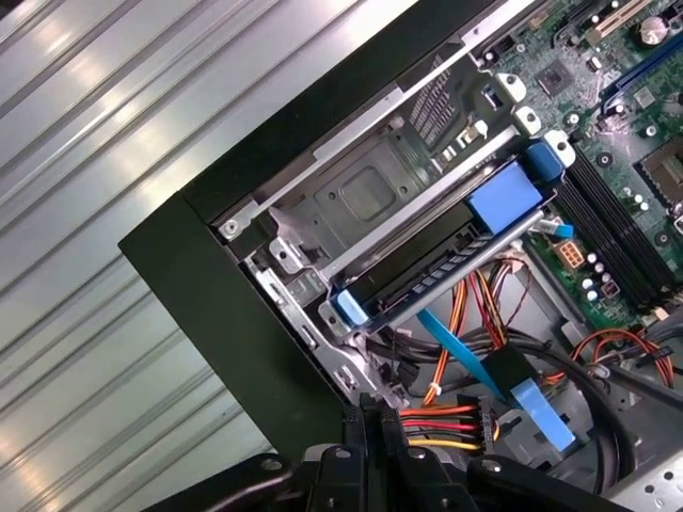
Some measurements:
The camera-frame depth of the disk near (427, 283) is 7.7 inches.
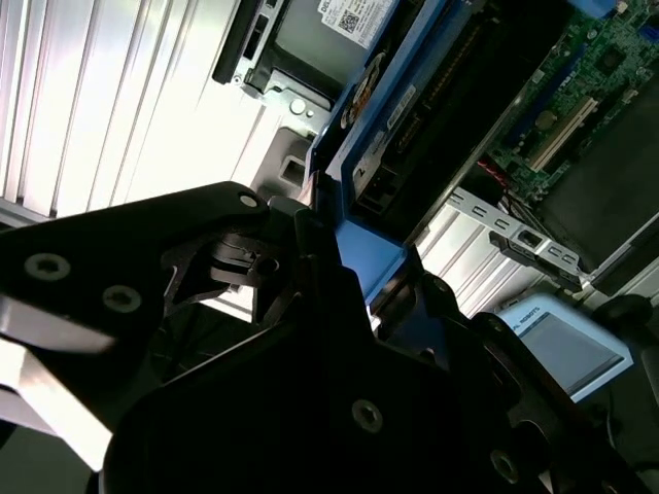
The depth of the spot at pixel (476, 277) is 21.7 inches.
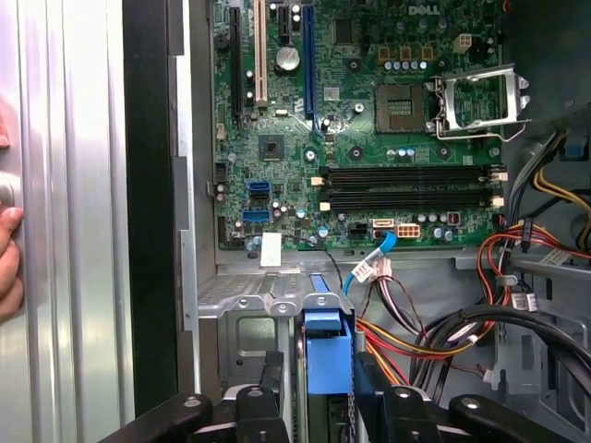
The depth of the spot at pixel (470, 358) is 13.0 inches.
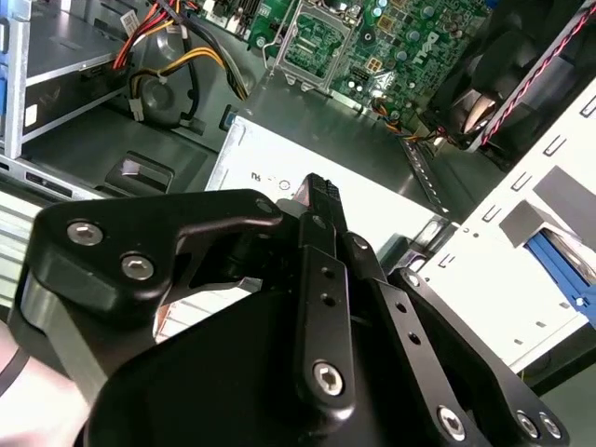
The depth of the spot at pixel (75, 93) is 9.9 inches.
